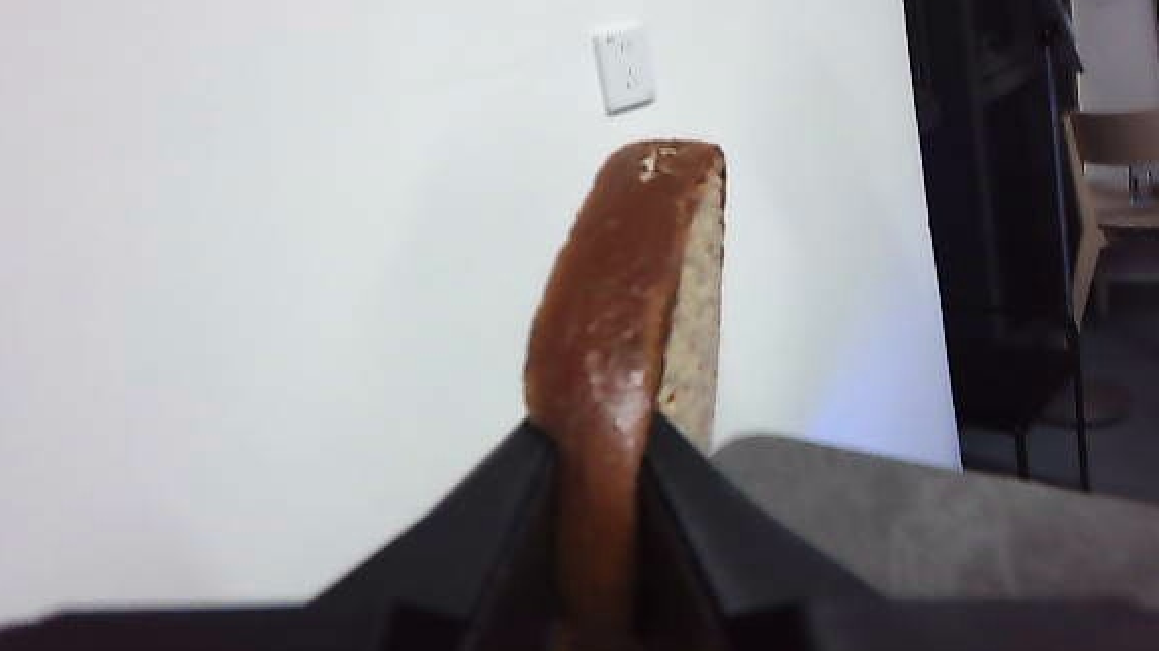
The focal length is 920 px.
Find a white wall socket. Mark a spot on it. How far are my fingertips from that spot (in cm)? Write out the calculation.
Where the fingertips would meet: pixel (592, 426), depth ≈ 13.3 cm
White wall socket: pixel (623, 67), depth ≈ 103.8 cm
Forward = object depth - fingertip depth = 103.8 - 13.3 = 90.5 cm
Right of the fingertips ≈ 3.5 cm
Down from the fingertips ≈ -22.4 cm
Straight-line distance = √(forward² + right² + down²) = √(90.5² + 3.5² + (-22.4)²) = 93.3 cm
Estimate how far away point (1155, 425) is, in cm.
257.5
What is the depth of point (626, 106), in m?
1.05
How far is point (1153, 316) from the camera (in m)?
3.24
